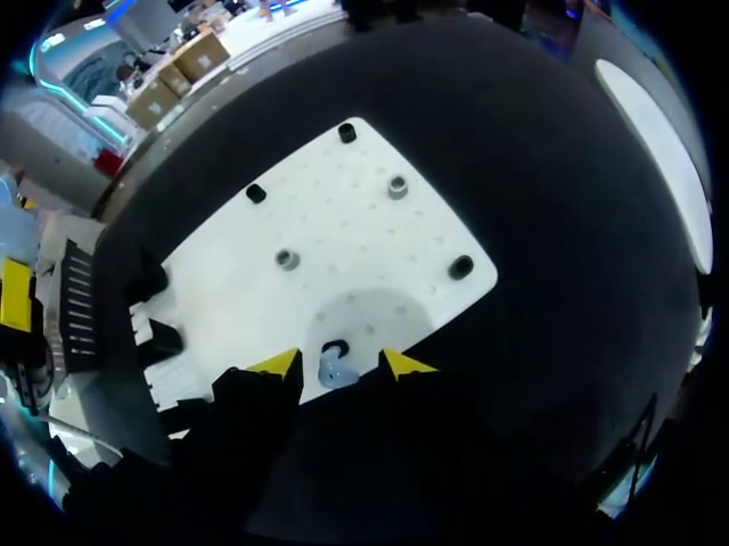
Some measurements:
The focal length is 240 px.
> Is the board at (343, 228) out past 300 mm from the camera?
No
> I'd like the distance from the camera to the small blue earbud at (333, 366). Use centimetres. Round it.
10 cm
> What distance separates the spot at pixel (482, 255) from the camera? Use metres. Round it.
0.12 m
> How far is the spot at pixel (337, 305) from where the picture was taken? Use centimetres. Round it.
13 cm
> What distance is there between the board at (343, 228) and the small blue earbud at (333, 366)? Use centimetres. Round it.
8 cm
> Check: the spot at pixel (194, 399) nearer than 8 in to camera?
Yes
